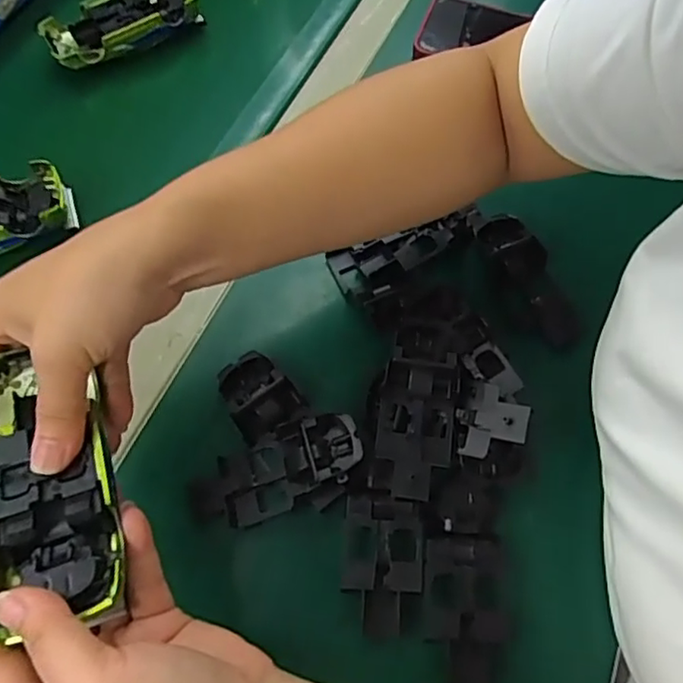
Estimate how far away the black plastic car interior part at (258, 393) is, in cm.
38.2
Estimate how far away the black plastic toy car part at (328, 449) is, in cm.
35.2
